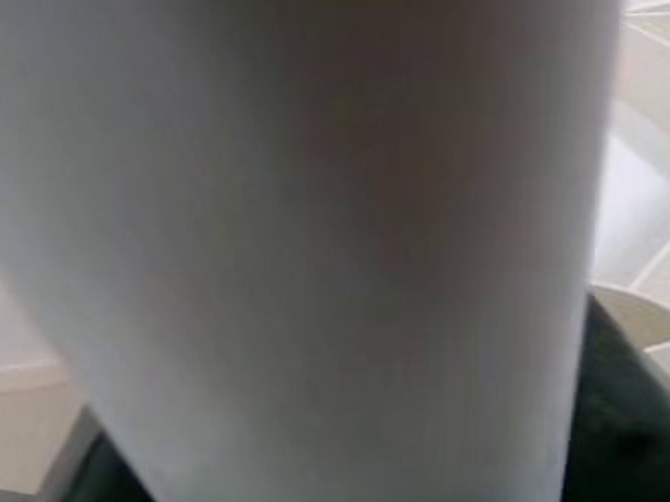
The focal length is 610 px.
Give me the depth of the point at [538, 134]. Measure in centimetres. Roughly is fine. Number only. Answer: 5
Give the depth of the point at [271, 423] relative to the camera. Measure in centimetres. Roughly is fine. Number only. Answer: 6
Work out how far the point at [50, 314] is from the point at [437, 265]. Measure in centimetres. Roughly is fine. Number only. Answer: 4
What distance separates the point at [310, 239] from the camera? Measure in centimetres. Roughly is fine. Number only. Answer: 5
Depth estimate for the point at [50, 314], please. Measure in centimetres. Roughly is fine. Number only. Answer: 6
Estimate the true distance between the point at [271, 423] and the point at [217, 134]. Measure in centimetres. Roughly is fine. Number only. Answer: 3
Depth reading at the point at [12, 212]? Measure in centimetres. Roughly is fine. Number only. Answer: 5
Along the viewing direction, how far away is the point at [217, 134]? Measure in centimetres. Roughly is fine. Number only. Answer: 4
